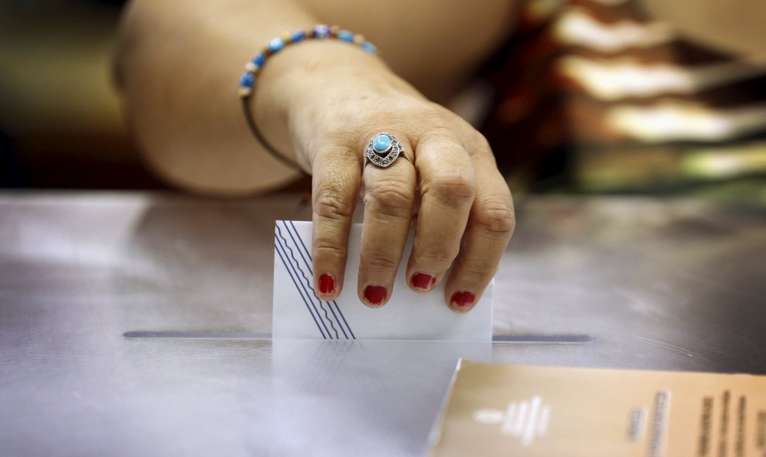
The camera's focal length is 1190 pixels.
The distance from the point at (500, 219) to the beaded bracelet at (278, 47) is 9 in.
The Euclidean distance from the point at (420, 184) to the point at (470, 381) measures 3 in.
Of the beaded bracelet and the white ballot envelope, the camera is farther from the beaded bracelet.
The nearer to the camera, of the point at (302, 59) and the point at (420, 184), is the point at (420, 184).
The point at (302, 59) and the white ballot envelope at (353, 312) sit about 7 in from each other.
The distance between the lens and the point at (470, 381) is 18 in.
